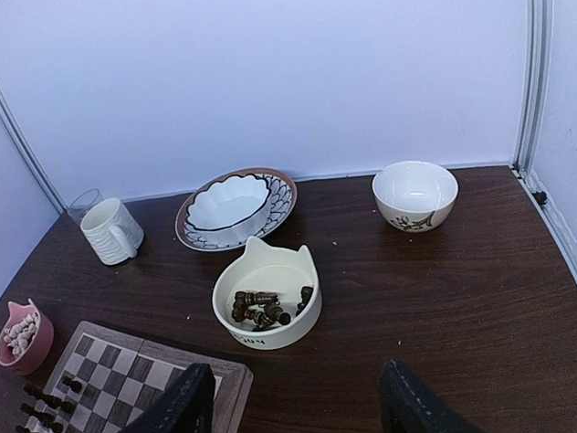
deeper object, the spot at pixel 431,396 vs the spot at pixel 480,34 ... the spot at pixel 480,34
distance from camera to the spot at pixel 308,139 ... 54.8 cm
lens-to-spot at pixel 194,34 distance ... 44.8 cm
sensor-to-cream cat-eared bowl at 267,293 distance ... 36.7 cm
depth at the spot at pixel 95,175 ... 68.5 cm
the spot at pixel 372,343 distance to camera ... 30.5 cm
